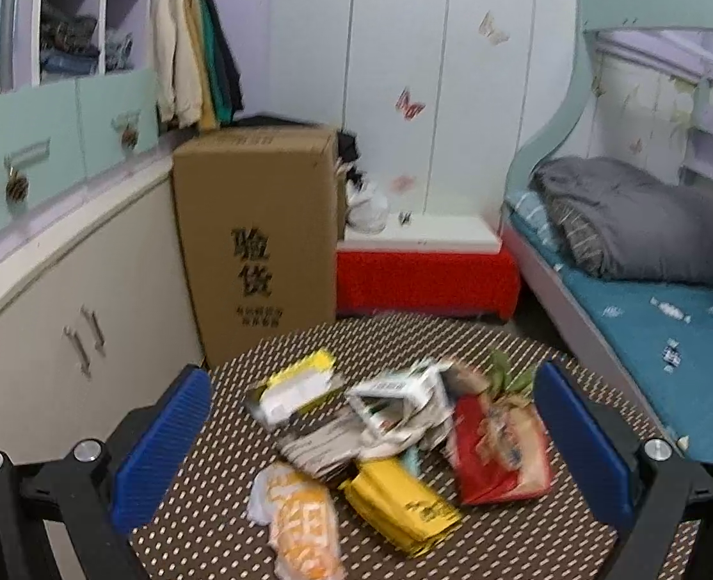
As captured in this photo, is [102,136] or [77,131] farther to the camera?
[102,136]

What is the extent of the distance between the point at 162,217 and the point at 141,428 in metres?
1.052

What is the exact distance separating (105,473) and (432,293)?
1.585 m

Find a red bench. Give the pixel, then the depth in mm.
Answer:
[424,272], 1555 mm

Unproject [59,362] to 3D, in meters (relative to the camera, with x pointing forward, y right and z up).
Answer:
(0.571, -0.550, -0.148)

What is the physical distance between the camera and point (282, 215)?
1.049 meters

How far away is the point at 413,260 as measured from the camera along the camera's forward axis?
60.14 inches

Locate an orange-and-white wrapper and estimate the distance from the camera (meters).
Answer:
(296,525), 0.256 meters

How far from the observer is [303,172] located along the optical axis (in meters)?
0.979

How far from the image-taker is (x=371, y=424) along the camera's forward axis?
312mm

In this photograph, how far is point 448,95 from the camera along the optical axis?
1523mm

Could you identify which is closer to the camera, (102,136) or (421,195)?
(102,136)

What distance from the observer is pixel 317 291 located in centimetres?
119.0

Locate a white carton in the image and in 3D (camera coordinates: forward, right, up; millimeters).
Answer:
(399, 397), at (318, 35, -90)

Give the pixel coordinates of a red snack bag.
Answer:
(499, 447)

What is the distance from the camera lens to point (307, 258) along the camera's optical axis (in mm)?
1127

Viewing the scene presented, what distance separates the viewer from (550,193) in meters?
1.478

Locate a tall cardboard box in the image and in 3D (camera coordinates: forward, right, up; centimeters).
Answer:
[256, 236], at (108.3, -28.4, 14.7)

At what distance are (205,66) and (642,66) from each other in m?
2.005

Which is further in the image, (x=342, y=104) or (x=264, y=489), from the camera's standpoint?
(x=342, y=104)

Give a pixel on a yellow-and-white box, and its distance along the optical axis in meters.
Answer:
(293, 387), 0.383 meters

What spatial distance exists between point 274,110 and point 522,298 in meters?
1.435

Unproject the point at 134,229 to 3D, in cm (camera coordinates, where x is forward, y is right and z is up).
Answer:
(84.1, -54.2, 13.6)
